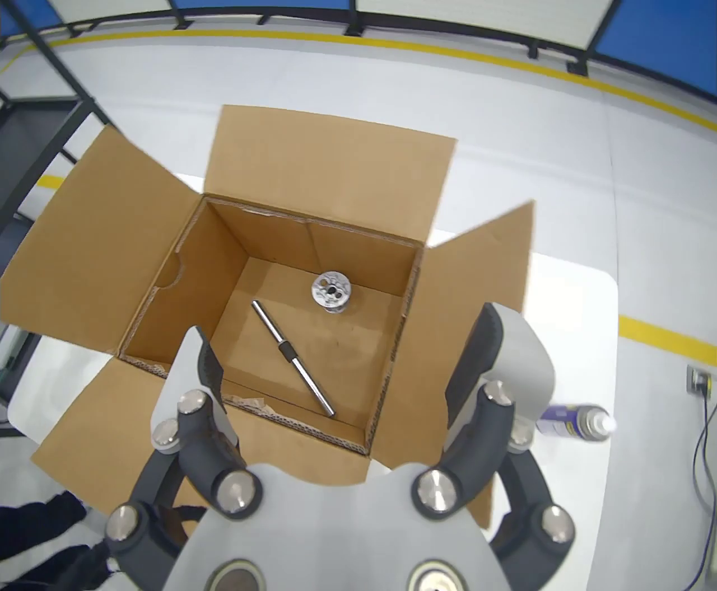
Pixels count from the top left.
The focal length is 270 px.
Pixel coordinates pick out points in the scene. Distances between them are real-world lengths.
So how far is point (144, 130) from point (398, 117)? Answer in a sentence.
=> The distance of point (144, 130) from point (398, 117) is about 1.56 m.
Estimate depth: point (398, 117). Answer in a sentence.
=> Looking through the camera, point (398, 117) is about 1.51 m away.
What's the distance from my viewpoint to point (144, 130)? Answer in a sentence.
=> Along the camera's viewing axis, point (144, 130) is 1.59 m out.
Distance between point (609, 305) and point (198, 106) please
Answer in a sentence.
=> The 3D distance between point (609, 305) and point (198, 106) comes to 2.23 m.
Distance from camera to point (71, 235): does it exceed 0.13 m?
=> yes
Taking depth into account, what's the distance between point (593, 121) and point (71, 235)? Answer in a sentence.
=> The vector from point (593, 121) to point (71, 235) has a length of 2.31 m.
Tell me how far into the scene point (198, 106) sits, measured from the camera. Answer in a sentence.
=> The z-distance from the camera to point (198, 106) is 1.64 m.
